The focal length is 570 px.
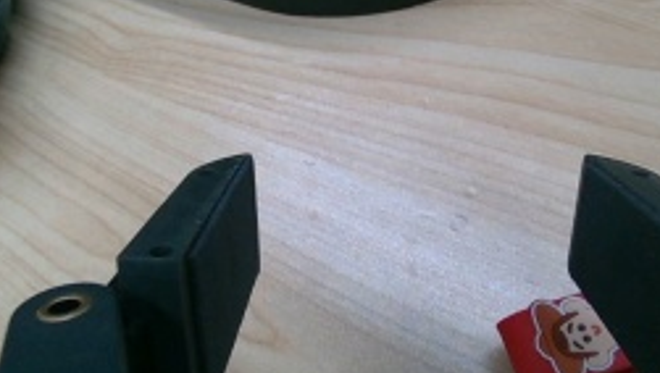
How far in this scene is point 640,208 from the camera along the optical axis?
0.078m

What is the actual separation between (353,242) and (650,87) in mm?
97

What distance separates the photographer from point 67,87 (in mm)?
191

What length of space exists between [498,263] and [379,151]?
0.149ft

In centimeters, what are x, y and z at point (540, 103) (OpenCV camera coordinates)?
(6.1, -2.4, 16.0)

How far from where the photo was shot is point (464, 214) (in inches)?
5.65

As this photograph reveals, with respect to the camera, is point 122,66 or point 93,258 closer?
point 93,258

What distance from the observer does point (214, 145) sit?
16.8 centimetres

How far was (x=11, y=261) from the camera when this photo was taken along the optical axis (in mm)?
155

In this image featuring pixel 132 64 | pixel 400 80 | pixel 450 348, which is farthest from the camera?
pixel 132 64

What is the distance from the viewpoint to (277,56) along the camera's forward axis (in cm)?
18.6

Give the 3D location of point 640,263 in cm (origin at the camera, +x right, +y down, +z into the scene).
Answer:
(4.4, 1.1, 7.8)

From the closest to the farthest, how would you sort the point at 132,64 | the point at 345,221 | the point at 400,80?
the point at 345,221, the point at 400,80, the point at 132,64

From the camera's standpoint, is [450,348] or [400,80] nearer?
[450,348]

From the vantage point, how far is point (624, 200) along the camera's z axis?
82 mm

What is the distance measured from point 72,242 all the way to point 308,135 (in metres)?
0.069

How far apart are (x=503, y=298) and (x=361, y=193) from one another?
0.045 m

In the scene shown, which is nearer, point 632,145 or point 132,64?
point 632,145

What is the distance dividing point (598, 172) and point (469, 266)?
0.051m

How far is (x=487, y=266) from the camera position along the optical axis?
0.135 meters

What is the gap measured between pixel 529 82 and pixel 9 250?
0.152 metres

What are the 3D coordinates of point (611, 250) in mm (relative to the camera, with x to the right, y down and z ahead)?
(43, 10, 85)

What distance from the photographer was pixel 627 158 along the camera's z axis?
14.6cm
